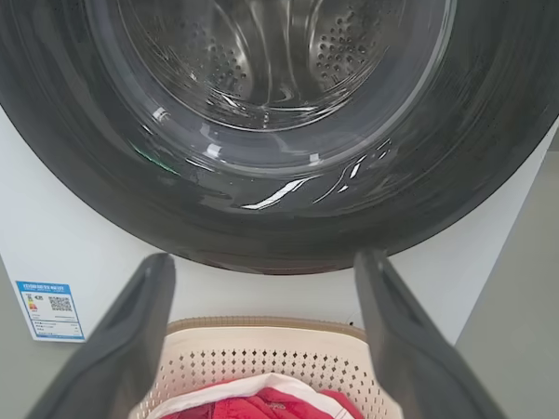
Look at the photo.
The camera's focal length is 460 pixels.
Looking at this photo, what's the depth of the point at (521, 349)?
732 mm
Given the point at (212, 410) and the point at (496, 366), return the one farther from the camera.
the point at (496, 366)
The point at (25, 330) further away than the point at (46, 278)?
yes
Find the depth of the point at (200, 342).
508 mm
